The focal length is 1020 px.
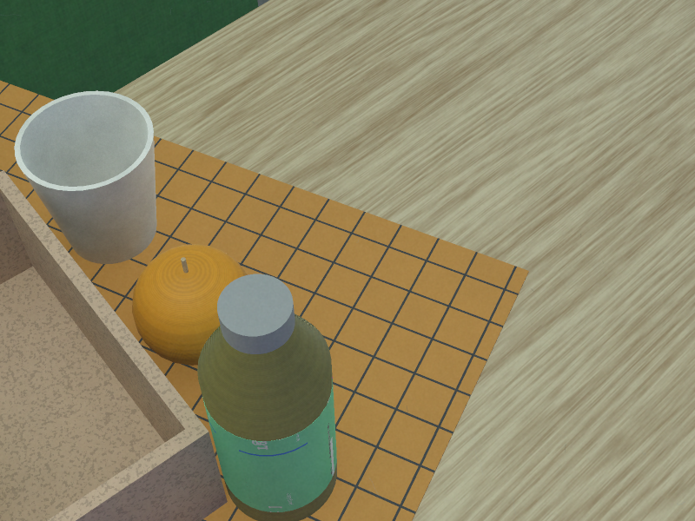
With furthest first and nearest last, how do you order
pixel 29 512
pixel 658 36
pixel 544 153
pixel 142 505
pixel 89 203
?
pixel 658 36 → pixel 544 153 → pixel 89 203 → pixel 29 512 → pixel 142 505

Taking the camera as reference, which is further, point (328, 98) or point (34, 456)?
point (328, 98)

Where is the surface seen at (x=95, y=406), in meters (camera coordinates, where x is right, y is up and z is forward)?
(-0.134, -0.078, 0.542)

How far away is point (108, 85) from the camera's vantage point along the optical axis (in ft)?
3.81

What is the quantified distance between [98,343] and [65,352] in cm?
3.4

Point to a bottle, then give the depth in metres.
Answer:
(269, 402), 0.417 metres

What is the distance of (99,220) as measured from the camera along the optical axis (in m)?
0.56

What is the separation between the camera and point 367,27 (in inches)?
28.75

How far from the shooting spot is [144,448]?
20.72 inches

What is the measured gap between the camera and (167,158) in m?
0.65

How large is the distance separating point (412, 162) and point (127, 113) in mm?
182

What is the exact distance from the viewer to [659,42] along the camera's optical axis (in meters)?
0.71

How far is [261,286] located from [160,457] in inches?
3.79

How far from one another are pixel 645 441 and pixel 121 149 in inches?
13.29

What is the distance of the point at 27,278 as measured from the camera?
59.4cm

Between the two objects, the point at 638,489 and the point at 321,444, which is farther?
the point at 638,489

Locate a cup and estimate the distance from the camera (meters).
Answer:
(91, 155), 0.606 meters

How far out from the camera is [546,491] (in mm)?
513

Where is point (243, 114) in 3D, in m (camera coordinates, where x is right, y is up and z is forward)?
(-0.069, 0.097, 0.679)
